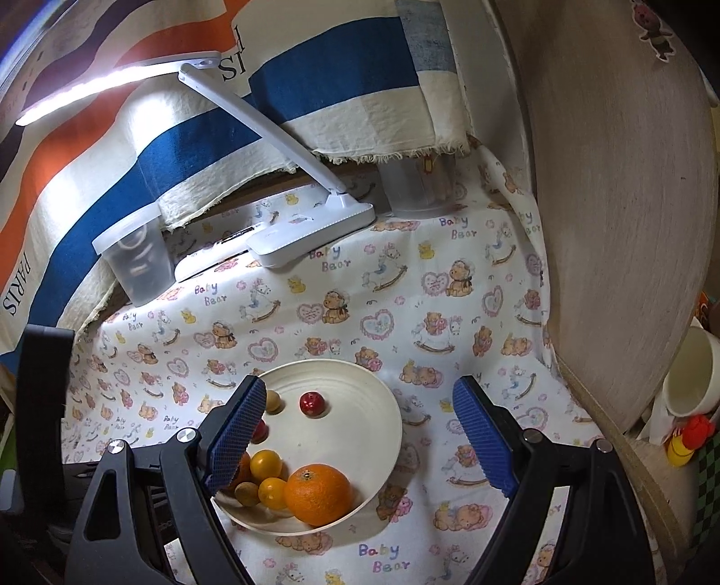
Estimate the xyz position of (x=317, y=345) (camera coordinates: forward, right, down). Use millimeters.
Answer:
(297, -46, 46)

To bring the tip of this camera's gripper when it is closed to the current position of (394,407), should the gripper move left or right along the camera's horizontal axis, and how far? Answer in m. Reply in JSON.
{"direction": "right", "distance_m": 0.029}

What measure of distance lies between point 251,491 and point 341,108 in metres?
0.308

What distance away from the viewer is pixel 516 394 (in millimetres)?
250

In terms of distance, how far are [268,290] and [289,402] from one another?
0.395 ft

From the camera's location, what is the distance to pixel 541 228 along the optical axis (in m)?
0.227

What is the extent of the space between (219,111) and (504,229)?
35.2 centimetres

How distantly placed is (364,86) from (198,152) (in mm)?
199

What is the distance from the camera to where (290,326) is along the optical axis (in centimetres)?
28.4

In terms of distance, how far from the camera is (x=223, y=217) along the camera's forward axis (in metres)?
0.331

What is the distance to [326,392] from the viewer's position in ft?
0.914

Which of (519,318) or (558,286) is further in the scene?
(519,318)

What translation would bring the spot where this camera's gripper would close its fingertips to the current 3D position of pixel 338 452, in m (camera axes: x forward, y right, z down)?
(0.088, -0.020, 0.094)

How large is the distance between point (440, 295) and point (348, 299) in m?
0.094

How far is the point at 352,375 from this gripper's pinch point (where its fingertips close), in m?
0.152

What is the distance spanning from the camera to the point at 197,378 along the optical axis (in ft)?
0.997

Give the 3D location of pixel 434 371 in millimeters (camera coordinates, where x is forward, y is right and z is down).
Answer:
(279, 78, 72)

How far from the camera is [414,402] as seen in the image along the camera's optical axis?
0.274 m

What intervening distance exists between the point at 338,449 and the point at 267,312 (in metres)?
0.151

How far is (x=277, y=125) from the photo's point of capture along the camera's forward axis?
0.677ft

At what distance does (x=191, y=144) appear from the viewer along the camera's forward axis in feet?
0.729

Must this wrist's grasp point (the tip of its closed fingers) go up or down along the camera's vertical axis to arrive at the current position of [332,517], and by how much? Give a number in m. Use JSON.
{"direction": "down", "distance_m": 0.107}

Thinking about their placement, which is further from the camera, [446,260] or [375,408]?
[446,260]

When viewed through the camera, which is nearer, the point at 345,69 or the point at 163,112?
the point at 345,69

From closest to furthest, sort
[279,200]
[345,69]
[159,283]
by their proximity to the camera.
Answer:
[345,69] → [159,283] → [279,200]

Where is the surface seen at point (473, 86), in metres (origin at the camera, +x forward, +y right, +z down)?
(0.225, 0.131, -0.250)

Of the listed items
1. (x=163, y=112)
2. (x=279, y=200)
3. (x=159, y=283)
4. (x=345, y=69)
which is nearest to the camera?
(x=345, y=69)
